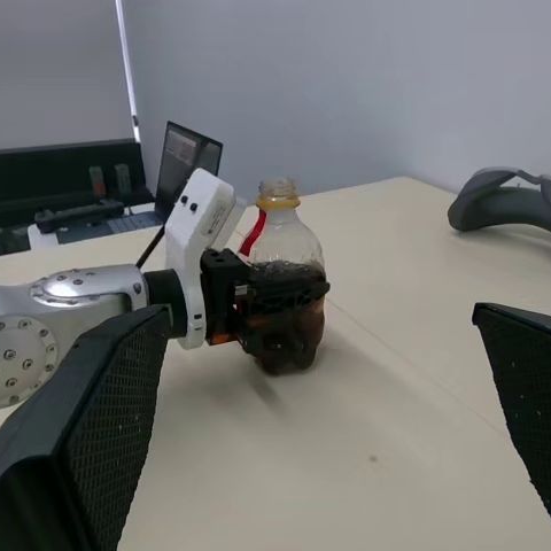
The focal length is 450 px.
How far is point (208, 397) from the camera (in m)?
0.331
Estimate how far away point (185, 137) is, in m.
0.837
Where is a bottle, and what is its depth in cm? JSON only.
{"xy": [281, 251], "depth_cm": 31.6}
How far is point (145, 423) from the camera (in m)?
0.084
